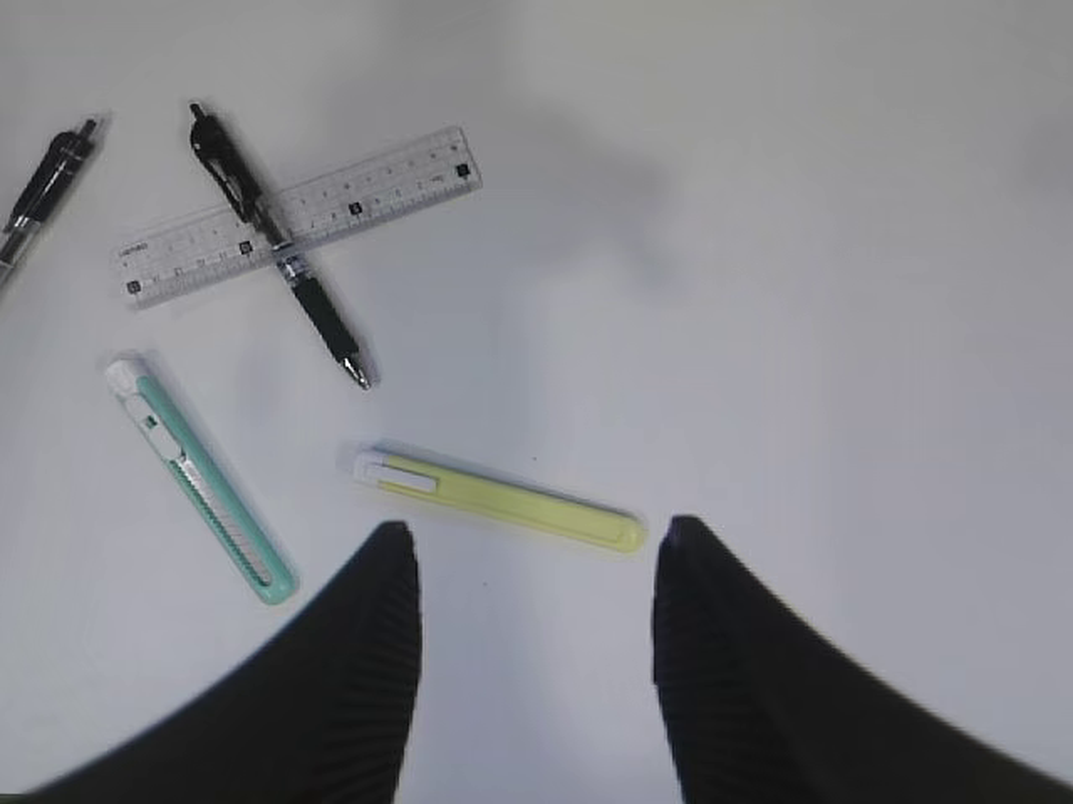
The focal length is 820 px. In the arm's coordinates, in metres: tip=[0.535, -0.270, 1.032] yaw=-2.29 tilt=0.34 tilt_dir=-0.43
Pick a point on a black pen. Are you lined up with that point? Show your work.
Black pen: at (210, 143)
Where the gripper would land: (577, 374)
Error right in the picture ≈ -0.160 m
Error up in the picture ≈ 0.102 m
Picture right, in the arm's axes = (cos(yaw), sin(yaw)) = (cos(-2.29), sin(-2.29)) = (-0.659, -0.752)
Picture up, in the arm's axes = (-sin(yaw), cos(yaw)) = (0.752, -0.659)
Move = error right × picture right + error up × picture up = -0.160 × (-0.659, -0.752) + 0.102 × (0.752, -0.659) = (0.182, 0.053) m
Goal = tip + move = (0.535, -0.270) + (0.182, 0.053) = (0.717, -0.217) m
Length of the move = √(0.182² + 0.053²) = 0.190 m
Lined up (within 0.02 m)? 0.190 ≥ 0.02, so no
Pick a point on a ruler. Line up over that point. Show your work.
Ruler: at (180, 258)
Where the gripper would land: (577, 374)
Error right in the picture ≈ -0.170 m
Error up in the picture ≈ 0.052 m
Picture right, in the arm's axes = (cos(yaw), sin(yaw)) = (cos(-2.29), sin(-2.29)) = (-0.659, -0.752)
Picture up, in the arm's axes = (-sin(yaw), cos(yaw)) = (0.752, -0.659)
Move = error right × picture right + error up × picture up = -0.170 × (-0.659, -0.752) + 0.052 × (0.752, -0.659) = (0.151, 0.094) m
Goal = tip + move = (0.535, -0.270) + (0.151, 0.094) = (0.686, -0.176) m
Length of the move = √(0.151² + 0.094²) = 0.178 m
Lined up already (within 0.02 m)? 0.178 ≥ 0.02, so no
